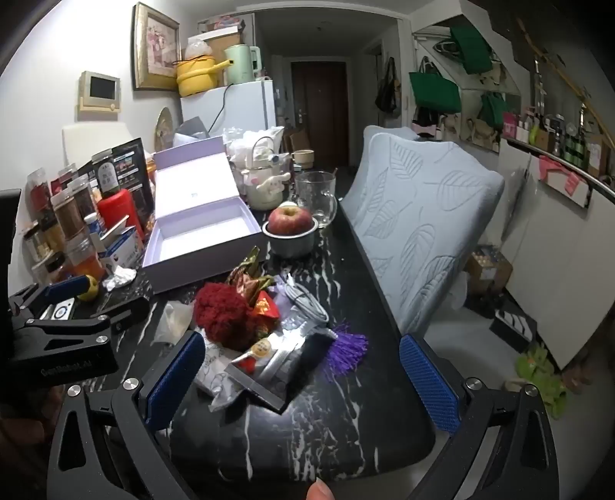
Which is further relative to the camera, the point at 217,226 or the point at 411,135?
the point at 411,135

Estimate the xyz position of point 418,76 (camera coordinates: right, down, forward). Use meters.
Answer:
(0.912, -1.463, 1.267)

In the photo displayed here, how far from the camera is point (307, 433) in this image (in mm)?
186

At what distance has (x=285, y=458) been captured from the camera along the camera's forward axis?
0.539 feet

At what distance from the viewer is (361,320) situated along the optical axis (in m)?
0.303

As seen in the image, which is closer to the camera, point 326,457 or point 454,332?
point 326,457

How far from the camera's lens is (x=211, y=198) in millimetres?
547

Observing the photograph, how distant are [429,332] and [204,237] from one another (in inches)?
46.73

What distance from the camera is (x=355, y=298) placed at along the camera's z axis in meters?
0.337

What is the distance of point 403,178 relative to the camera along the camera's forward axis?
19.93 inches

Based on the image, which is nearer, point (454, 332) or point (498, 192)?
point (498, 192)

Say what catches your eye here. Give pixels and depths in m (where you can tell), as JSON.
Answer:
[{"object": "red packet", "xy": [267, 306], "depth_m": 0.252}, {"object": "purple tassel", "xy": [348, 350], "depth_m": 0.259}, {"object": "glass mug", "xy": [316, 195]}, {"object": "silver packet", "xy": [268, 358], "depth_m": 0.218}, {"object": "white printed packet", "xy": [215, 369], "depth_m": 0.212}, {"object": "fuzzy red scrunchie", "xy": [225, 313], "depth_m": 0.224}]

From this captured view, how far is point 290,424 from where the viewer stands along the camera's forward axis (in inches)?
7.66

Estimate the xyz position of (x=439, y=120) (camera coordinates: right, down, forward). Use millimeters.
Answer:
(1137, -1178, 1472)

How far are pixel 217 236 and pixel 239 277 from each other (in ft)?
0.780

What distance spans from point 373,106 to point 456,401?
11.574 feet

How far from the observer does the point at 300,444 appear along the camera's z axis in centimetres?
17.7

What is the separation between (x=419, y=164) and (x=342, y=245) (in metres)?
0.277
